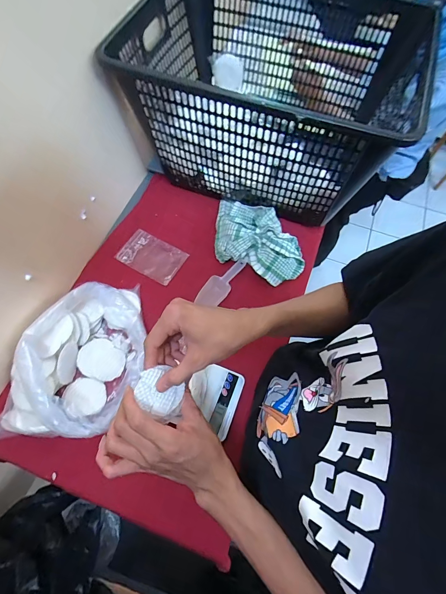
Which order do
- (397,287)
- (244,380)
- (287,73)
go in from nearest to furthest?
(397,287) < (244,380) < (287,73)

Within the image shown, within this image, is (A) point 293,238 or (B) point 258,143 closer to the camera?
(B) point 258,143

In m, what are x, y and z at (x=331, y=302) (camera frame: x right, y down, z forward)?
(0.152, 0.008, 0.421)

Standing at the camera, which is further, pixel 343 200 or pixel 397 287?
pixel 343 200

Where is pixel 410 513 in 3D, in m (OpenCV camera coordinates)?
(0.130, 0.151, 0.208)

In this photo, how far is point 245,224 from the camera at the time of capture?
73.2cm

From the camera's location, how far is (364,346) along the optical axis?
29.5 cm

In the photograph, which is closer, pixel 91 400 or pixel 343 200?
pixel 91 400

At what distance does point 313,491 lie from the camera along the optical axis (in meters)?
0.301

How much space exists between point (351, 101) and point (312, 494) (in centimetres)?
88.5

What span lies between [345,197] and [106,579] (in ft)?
3.150

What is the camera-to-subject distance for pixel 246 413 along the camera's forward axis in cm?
57.3

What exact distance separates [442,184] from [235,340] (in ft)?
7.625

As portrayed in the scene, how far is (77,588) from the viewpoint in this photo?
2.022 feet

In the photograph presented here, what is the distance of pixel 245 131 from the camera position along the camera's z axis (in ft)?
1.759

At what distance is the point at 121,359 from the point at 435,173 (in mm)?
2265

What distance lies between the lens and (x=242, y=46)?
76.6cm

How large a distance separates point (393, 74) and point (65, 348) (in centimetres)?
96.2

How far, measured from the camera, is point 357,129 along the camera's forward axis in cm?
45.3

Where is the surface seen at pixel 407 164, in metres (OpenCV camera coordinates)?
(0.566, -0.407, 0.919)

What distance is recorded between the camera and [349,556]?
238mm

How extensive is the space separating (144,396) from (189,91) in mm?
485

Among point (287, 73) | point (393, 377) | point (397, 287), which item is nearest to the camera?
point (393, 377)
